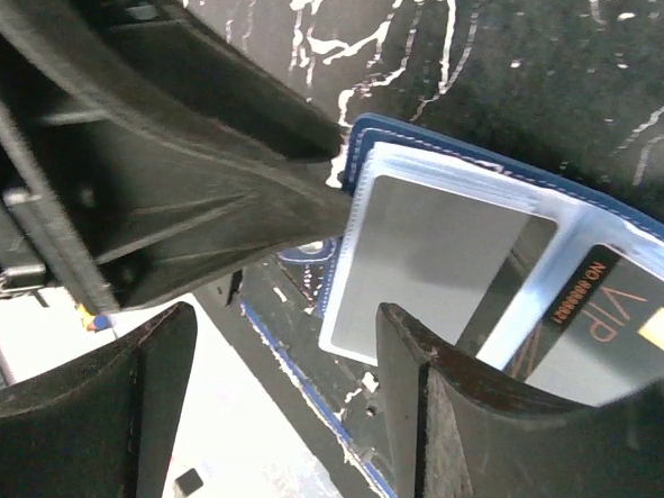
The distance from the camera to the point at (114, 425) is 3 in.
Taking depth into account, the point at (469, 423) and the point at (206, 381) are 17 in apart.
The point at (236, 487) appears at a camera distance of 21 in.
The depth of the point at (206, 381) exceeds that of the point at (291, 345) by 6 in.
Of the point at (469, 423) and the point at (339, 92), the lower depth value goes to the point at (469, 423).
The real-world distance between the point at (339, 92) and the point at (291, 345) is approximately 7 in.
